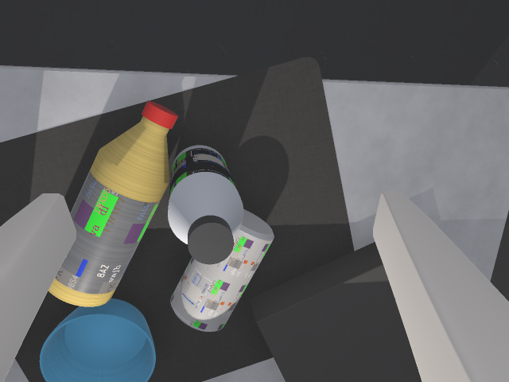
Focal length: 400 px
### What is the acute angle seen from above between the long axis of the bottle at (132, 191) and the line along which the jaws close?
about 61°

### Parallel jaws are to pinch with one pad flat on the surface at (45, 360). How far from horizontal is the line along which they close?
about 11°

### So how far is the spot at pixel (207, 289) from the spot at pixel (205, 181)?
about 14.4cm

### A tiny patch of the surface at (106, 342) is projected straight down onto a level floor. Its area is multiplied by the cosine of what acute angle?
about 0°

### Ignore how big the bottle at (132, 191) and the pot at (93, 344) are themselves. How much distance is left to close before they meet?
about 1.6cm

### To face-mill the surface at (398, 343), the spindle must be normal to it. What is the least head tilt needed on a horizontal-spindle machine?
about 90°

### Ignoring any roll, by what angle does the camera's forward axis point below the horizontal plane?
about 69°

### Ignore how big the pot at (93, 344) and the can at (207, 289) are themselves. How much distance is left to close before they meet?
about 3.7cm

